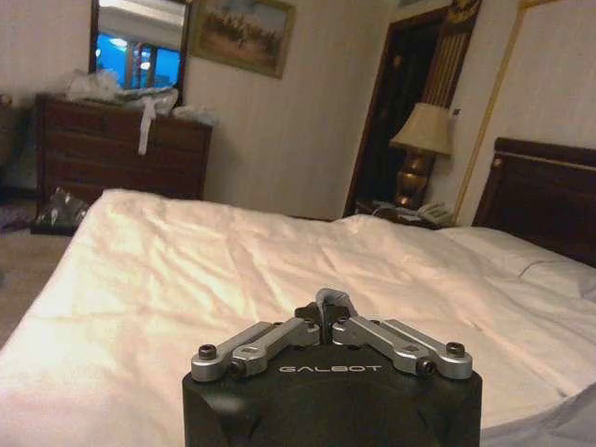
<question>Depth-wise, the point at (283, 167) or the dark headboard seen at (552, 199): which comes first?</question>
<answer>dark headboard seen at (552, 199)</answer>
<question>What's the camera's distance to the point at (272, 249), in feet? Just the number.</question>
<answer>4.1</answer>
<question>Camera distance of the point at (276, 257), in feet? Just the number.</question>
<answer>4.0</answer>
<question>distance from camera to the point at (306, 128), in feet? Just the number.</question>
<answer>12.2</answer>
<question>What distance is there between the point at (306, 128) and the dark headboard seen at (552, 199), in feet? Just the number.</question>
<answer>7.7</answer>
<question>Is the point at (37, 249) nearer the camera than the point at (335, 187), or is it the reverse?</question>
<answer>point at (37, 249)</answer>
